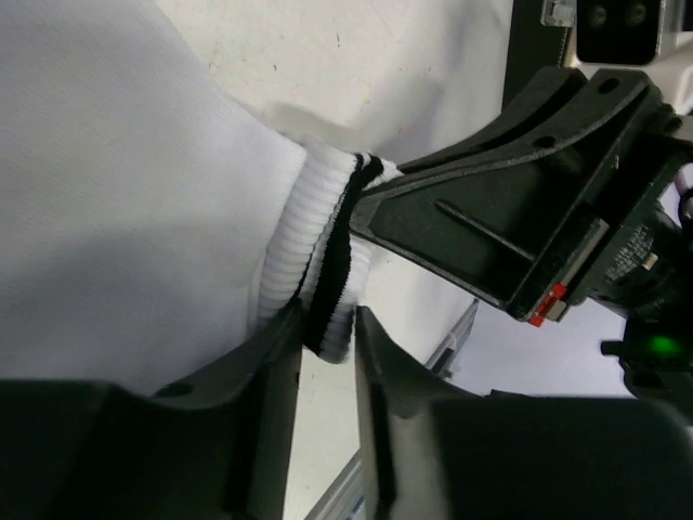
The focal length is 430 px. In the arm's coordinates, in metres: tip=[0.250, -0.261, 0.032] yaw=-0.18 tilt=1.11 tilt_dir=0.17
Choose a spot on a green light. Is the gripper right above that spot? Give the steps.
Green light: at (663, 346)
Spot straight below the gripper: (328, 313)
Offset right in the image ≈ 0.133 m
Offset up in the image ≈ -0.065 m
Image right, in the arm's axes = (cos(yaw), sin(yaw)) = (cos(-0.18), sin(-0.18)) = (0.984, -0.179)
Image up, in the arm's axes = (-sin(yaw), cos(yaw)) = (0.179, 0.984)
Move = offset right * image right + offset up * image up = 0.133 * (0.984, -0.179) + (-0.065) * (0.179, 0.984) = (0.119, -0.088) m
Goal = tip + move = (0.250, -0.261) + (0.119, -0.088) = (0.369, -0.349) m
Distance to move = sqrt(0.119^2 + (-0.088)^2) = 0.148 m
Lined up (within 0.02 m)? 0.148 >= 0.02, so no
